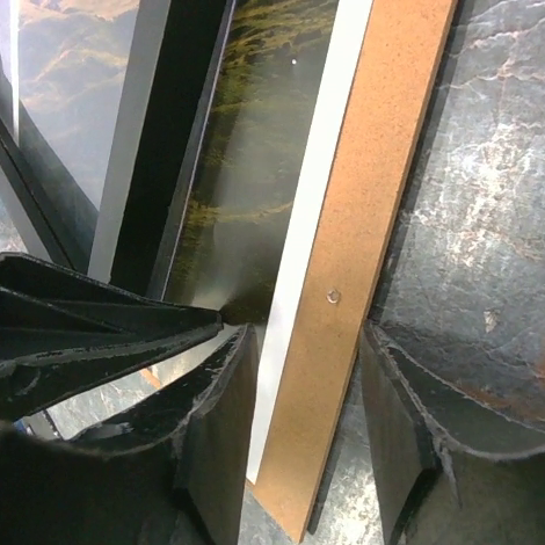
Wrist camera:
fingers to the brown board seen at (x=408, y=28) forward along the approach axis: 5.1 centimetres
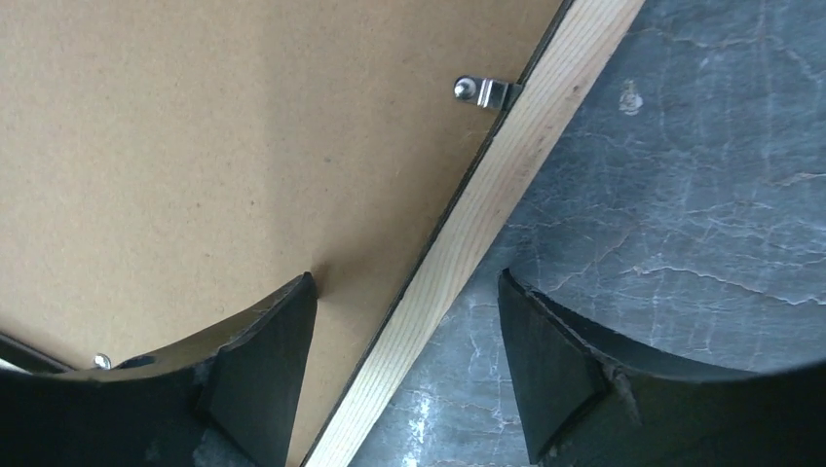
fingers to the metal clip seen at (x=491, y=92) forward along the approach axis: 3.1 centimetres
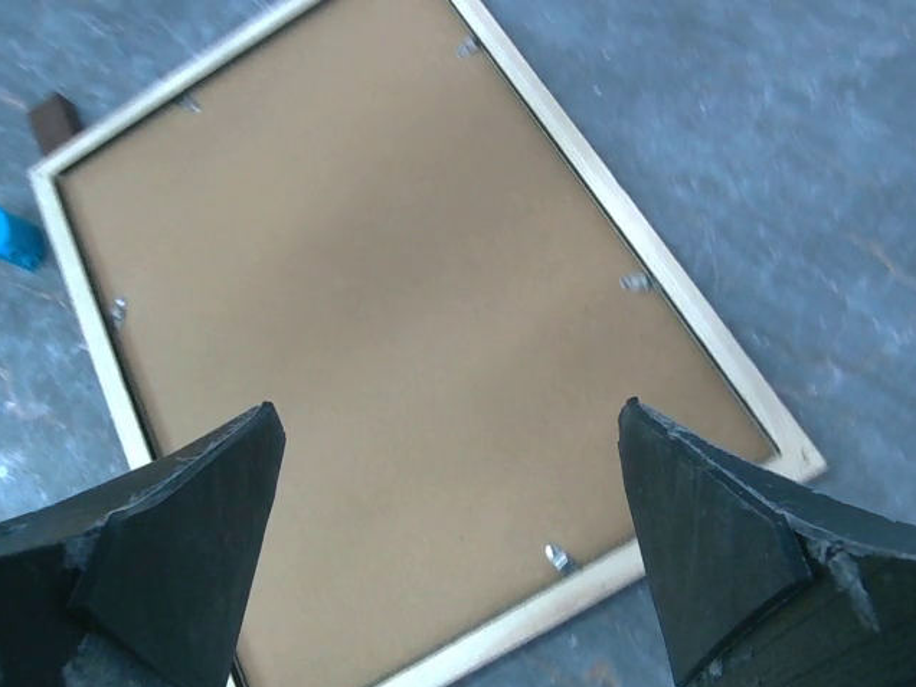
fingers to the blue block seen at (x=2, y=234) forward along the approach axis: 25.2 centimetres
